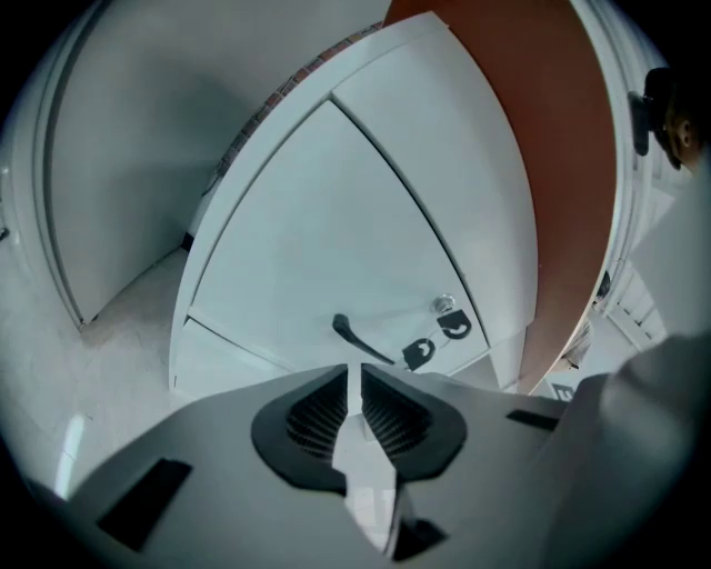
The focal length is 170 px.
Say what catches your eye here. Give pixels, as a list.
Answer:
- red-brown panel [556,167]
- slim dark curved handle [352,339]
- small silver lock [444,302]

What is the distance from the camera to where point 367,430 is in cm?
65.3

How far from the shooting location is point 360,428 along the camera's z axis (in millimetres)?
675
